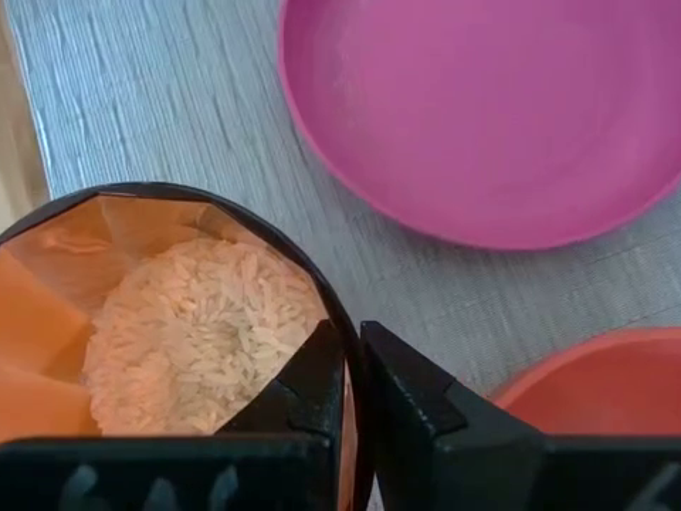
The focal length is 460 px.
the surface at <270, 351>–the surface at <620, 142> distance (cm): 19
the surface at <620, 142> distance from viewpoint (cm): 22
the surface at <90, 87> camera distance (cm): 22
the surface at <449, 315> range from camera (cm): 21
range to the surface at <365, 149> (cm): 22
